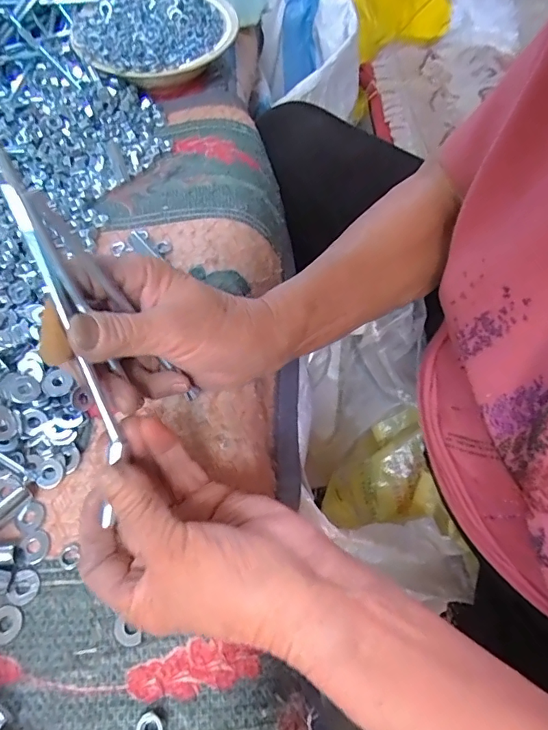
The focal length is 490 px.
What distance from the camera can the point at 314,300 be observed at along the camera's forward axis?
308 millimetres

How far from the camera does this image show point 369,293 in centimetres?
33.8

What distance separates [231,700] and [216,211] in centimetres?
34.3

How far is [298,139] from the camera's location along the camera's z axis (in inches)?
19.89

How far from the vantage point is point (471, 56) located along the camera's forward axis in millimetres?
895

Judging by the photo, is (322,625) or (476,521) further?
(476,521)

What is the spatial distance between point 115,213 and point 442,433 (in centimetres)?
32.2

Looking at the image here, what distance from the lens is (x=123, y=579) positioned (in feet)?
0.78

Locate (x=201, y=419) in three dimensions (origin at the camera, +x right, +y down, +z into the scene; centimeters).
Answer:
(-4.8, 3.5, 31.6)

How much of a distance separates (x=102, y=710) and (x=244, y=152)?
1.440ft

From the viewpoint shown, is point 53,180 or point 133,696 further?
point 53,180

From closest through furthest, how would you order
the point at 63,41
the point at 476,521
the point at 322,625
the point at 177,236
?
the point at 322,625 → the point at 476,521 → the point at 177,236 → the point at 63,41

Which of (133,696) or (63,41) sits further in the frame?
(63,41)

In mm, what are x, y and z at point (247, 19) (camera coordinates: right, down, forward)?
(-34, -418, 597)

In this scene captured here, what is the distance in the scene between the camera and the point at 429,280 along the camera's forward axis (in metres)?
0.37

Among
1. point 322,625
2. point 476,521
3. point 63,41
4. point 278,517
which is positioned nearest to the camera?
point 322,625

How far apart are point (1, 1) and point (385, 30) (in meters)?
0.78

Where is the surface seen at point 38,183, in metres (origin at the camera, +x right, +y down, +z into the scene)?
(-0.210, -0.162, 0.420)

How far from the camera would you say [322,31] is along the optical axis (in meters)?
0.79

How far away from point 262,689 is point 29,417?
211mm

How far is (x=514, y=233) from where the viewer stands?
0.892 ft

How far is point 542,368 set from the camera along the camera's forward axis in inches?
10.75

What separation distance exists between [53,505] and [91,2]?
527 mm
